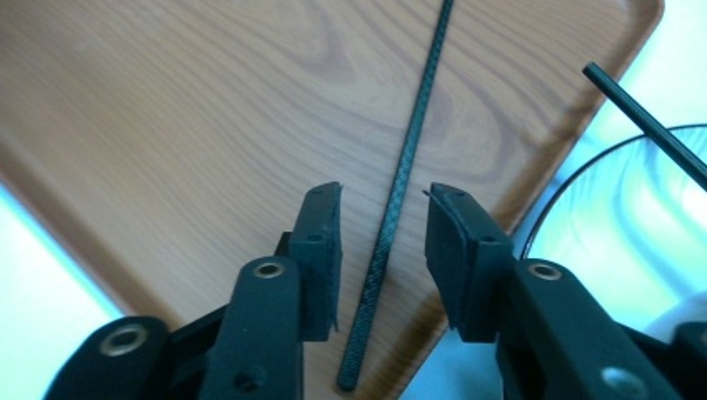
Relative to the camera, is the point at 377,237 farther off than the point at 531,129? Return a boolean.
false

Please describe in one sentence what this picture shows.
A two-fingered black gripper is positioned over a thin dark stick lying on a wood-grain tray, with a second dark stick and a transparent round-rimmed container to the right.

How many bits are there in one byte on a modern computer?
Eight bits

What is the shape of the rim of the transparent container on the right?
Round and curved

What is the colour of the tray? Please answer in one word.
Brown

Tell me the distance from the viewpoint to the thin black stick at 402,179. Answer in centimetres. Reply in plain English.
The photo places the thin black stick at 402,179 at a depth of 14.0 cm.

